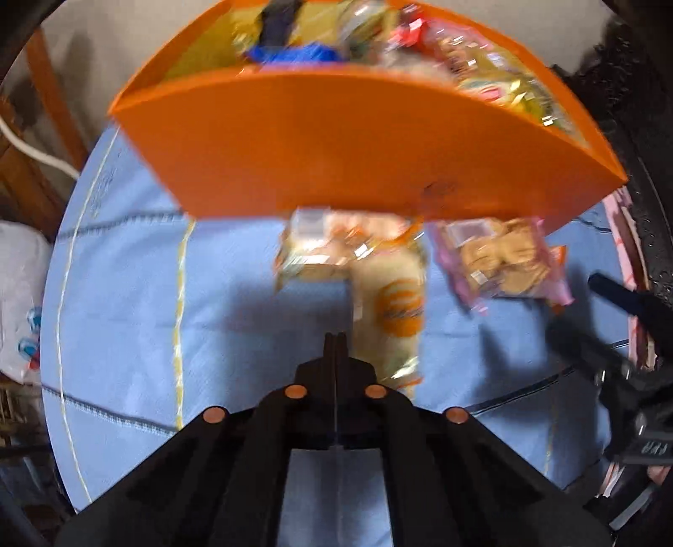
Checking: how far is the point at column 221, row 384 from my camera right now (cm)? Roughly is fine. It's 14 cm away.
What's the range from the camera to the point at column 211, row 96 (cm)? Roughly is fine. The camera is 7 cm from the point at column 211, row 96.
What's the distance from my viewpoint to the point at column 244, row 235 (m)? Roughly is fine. The camera is 0.17 m from the point at column 244, row 235.
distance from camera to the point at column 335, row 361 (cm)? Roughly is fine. Approximately 10 cm.
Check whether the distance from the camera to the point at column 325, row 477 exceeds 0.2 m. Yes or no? no
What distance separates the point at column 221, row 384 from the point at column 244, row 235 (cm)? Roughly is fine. Around 10 cm.
